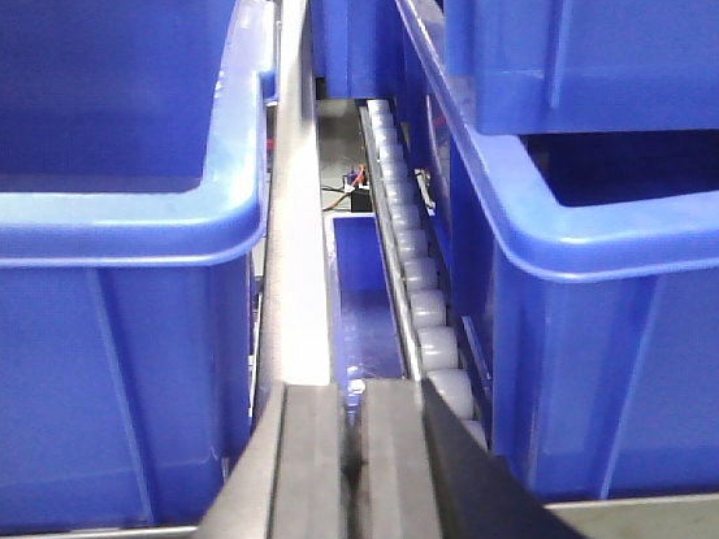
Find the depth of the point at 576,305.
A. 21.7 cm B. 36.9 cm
A
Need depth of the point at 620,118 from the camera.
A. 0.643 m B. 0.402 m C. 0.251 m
C
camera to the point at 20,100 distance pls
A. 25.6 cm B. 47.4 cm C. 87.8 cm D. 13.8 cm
B
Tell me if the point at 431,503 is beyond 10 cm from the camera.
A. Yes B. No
B
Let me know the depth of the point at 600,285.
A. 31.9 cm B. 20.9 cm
B
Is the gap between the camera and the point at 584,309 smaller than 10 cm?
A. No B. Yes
A
